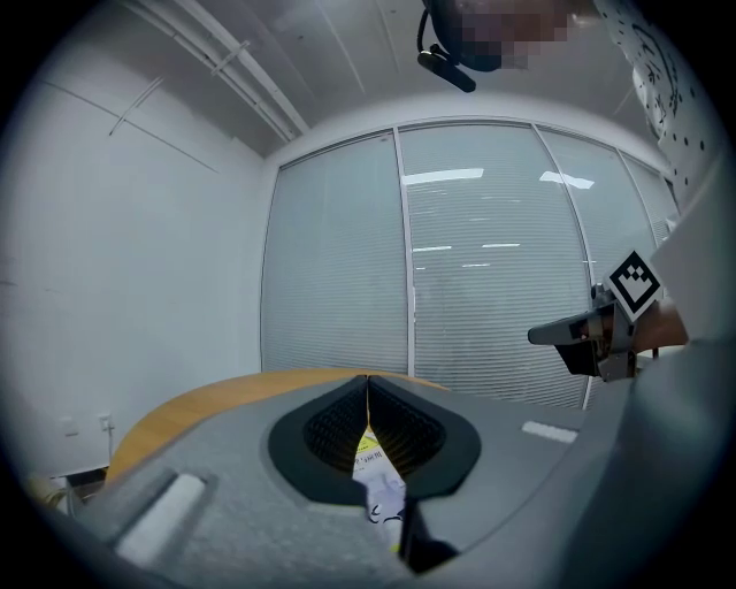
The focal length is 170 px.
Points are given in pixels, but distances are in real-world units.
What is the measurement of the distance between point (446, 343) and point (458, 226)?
63.4cm

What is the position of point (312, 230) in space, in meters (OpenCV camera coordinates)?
(-0.394, -0.434, 1.155)

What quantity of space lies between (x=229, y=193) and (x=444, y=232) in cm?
171.7

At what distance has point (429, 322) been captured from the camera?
33.69 inches

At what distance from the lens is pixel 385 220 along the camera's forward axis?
99.6 centimetres

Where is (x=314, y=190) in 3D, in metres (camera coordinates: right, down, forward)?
(-0.416, -0.790, 1.205)

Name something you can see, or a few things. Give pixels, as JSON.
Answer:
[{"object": "book", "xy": [374, 458]}]

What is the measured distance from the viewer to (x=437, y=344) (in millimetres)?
831

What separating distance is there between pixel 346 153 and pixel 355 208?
577 millimetres

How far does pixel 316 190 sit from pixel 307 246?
0.471 m

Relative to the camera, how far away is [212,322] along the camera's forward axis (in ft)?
3.252

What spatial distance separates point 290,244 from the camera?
1202 mm

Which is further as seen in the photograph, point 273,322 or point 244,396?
point 273,322

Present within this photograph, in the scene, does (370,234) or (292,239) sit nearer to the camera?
(370,234)

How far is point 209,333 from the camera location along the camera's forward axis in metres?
0.964

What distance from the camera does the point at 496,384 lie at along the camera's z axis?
713 millimetres

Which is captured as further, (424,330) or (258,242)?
(258,242)

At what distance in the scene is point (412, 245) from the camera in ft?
3.039
